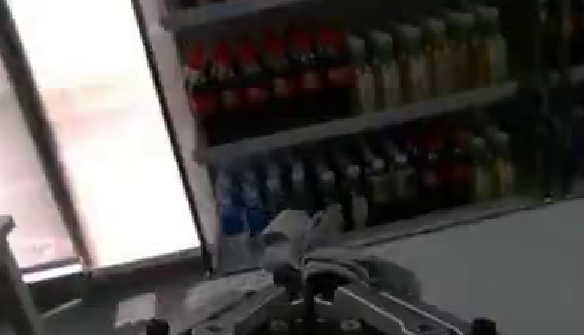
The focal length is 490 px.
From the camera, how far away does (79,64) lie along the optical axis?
1.843 meters

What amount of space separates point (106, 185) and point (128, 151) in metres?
0.182

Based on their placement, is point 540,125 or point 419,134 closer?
point 540,125

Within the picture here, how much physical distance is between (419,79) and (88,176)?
1.384 metres

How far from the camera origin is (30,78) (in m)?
1.828

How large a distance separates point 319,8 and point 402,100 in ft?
1.486

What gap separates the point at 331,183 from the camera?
4.509ft

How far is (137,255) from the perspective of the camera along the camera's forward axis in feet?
7.019

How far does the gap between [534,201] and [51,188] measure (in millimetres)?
1746

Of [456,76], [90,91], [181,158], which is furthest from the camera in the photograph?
[90,91]

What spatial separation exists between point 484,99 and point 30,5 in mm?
1595

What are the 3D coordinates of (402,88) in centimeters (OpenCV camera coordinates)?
(29.8, -21.3, 133.0)

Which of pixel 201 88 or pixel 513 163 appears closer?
pixel 201 88

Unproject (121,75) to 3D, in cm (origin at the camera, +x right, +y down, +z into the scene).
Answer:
(-65.8, -35.7, 186.6)

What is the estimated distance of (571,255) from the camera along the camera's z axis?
0.516 m

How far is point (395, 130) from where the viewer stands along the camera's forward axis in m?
1.548

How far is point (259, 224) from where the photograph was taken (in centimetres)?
138.3

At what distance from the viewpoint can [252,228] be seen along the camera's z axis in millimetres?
1399

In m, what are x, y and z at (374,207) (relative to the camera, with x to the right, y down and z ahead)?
(0.234, 0.114, 1.412)

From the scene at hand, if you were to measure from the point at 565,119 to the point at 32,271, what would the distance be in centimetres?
212.3

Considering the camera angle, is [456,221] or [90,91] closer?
[456,221]

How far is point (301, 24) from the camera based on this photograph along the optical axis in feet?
4.930

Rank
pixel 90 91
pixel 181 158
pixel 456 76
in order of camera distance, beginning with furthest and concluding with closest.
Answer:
1. pixel 90 91
2. pixel 456 76
3. pixel 181 158
